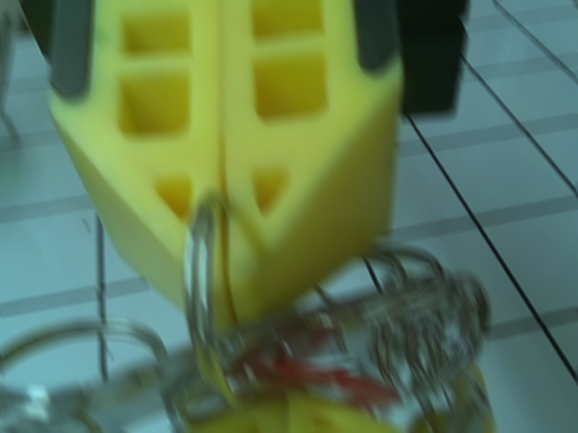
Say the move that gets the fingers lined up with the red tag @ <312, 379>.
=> right: 0.1 inches and up: 0.4 inches
